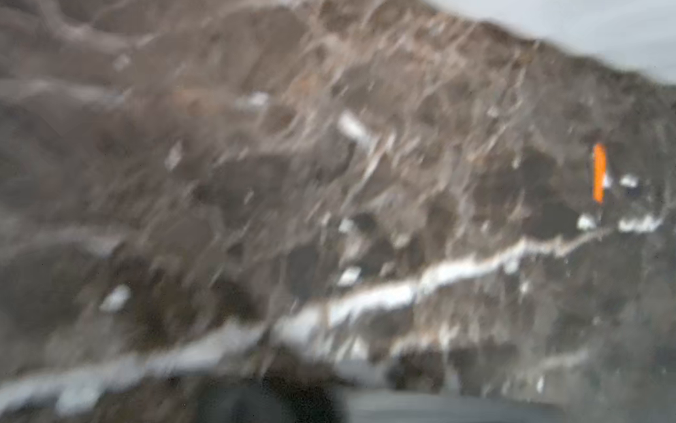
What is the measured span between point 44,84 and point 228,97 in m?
0.037

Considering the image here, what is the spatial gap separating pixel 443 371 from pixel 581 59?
8.9 centimetres

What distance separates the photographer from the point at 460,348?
124mm

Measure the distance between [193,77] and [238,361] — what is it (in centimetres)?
6.0

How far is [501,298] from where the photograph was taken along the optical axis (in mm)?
130

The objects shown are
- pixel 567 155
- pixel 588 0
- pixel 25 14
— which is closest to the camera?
pixel 25 14

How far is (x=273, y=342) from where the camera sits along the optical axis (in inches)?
3.99

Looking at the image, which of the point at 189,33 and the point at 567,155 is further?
the point at 567,155

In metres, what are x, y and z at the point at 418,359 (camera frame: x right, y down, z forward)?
(0.020, 0.037, 0.118)

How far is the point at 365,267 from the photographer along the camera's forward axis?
0.365 feet

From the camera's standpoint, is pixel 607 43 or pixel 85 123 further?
pixel 607 43

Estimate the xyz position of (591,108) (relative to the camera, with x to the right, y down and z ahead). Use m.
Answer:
(0.069, -0.026, 0.141)

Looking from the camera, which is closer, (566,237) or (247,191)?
(247,191)

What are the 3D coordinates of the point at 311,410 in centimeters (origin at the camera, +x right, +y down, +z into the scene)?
(-0.7, 4.6, 10.5)

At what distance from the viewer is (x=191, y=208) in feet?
0.300

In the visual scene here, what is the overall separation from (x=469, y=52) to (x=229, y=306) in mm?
85

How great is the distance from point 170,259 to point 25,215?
0.095 ft

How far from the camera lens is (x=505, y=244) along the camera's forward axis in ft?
0.426

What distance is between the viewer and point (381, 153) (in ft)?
0.370

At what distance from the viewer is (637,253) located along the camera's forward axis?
0.152 m

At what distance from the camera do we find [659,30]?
115mm

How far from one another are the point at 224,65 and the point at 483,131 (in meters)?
0.069

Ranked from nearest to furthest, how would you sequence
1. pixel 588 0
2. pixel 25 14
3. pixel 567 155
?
1. pixel 25 14
2. pixel 588 0
3. pixel 567 155
